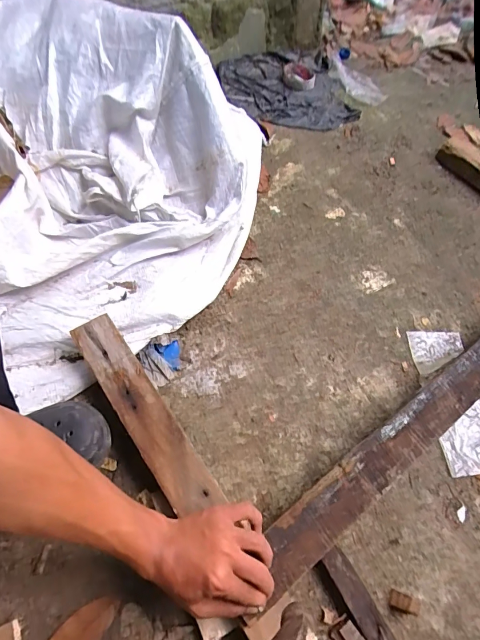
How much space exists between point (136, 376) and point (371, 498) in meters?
0.344

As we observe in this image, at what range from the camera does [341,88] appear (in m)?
1.032

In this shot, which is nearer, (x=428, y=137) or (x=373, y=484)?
(x=373, y=484)

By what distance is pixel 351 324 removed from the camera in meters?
0.662

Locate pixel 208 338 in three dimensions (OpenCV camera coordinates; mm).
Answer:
(-52, 31, 628)

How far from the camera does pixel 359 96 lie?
1009 mm

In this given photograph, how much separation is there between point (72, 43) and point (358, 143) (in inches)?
25.68

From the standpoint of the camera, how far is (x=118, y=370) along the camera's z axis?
51.9 centimetres

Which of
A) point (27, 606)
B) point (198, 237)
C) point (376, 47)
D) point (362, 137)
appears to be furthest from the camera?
point (376, 47)

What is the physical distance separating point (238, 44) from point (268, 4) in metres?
0.127

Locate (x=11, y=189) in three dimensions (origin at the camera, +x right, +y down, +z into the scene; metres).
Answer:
(-0.356, -0.203, 0.583)

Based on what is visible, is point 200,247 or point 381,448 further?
point 200,247

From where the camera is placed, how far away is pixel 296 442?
1.820 feet

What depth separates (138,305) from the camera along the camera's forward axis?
0.608 meters

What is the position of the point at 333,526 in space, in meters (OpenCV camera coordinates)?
(0.112, 0.247, 0.447)

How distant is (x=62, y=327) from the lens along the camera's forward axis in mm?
577

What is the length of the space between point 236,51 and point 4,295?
919 millimetres

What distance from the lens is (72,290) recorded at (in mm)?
612

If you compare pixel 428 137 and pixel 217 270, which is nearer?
pixel 217 270

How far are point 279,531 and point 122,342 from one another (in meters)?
0.321

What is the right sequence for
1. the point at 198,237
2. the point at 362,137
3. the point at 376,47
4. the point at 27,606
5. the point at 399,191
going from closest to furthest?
the point at 27,606 < the point at 198,237 < the point at 399,191 < the point at 362,137 < the point at 376,47

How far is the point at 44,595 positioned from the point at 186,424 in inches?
10.22

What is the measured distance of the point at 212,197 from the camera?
0.687 m
